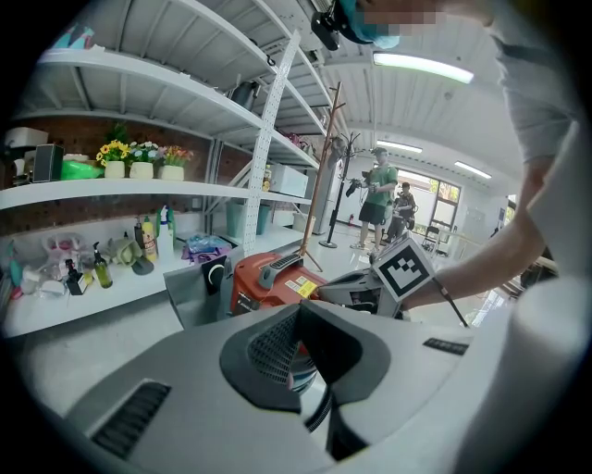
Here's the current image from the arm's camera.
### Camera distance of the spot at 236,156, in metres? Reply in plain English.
The distance from the camera to the spot at 236,156 is 1.253 metres.

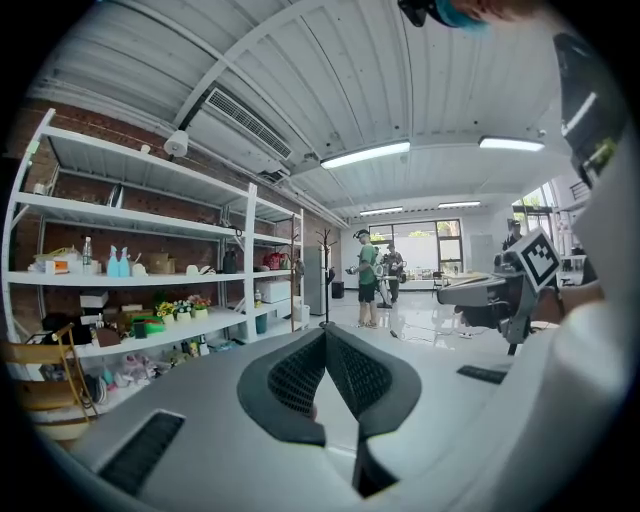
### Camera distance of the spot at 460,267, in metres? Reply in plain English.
The distance from the camera to the spot at 460,267 is 4.550 metres.

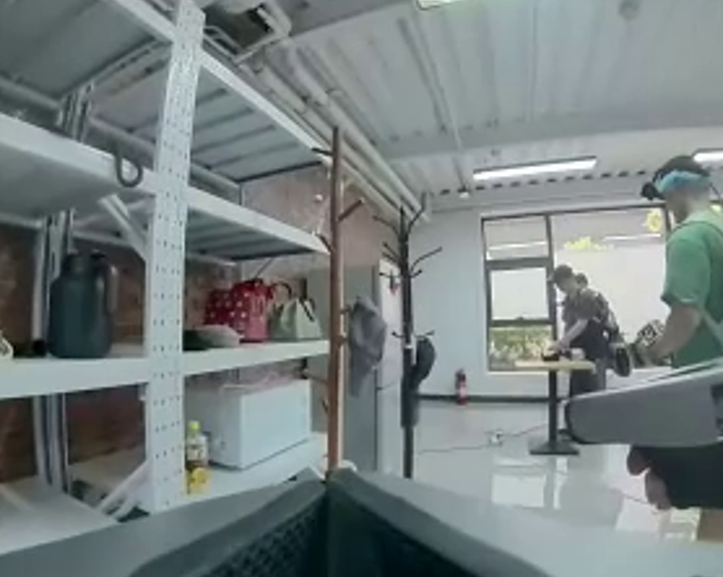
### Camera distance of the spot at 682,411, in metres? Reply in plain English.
The distance from the camera to the spot at 682,411 is 0.150 metres.

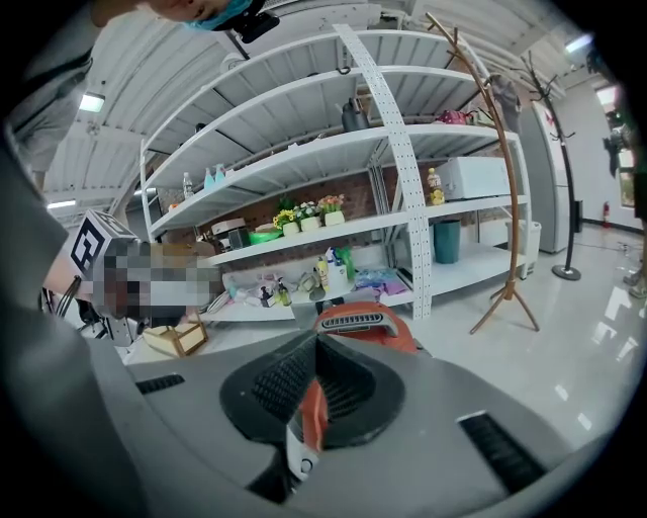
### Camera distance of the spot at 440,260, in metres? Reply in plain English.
The distance from the camera to the spot at 440,260 is 0.953 metres.

